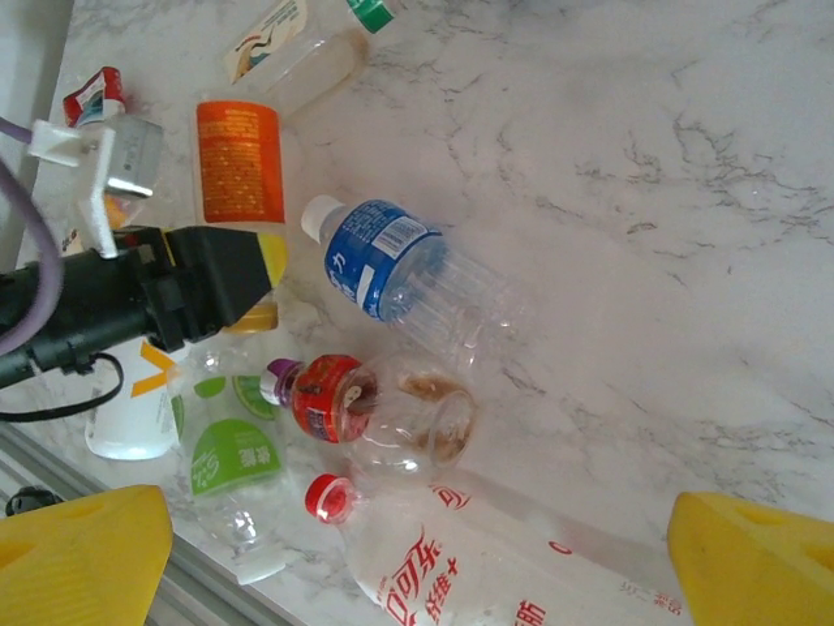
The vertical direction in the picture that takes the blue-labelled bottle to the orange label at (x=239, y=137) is up.
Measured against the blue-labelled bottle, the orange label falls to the left in the image.
